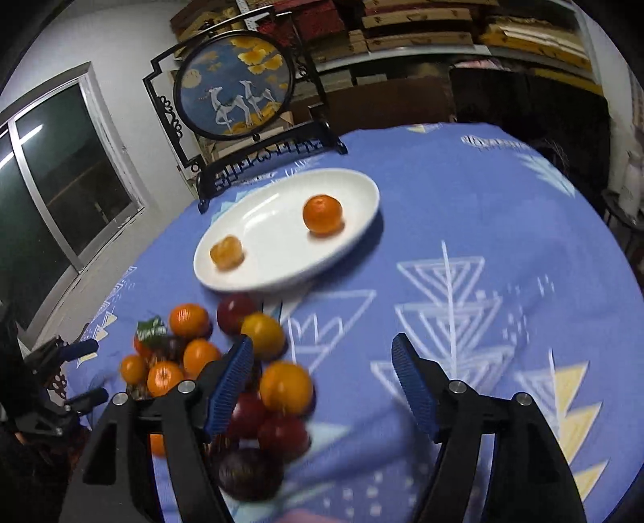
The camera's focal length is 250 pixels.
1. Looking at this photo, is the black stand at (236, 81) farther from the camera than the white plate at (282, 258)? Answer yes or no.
yes
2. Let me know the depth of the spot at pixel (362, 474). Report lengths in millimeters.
110 mm
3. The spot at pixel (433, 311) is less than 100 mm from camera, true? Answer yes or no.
no
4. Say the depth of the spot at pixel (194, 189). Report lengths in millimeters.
1449 mm
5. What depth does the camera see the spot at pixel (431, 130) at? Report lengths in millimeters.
533 mm
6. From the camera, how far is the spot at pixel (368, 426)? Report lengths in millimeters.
130 mm
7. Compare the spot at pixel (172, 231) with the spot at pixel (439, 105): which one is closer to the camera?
the spot at pixel (172, 231)
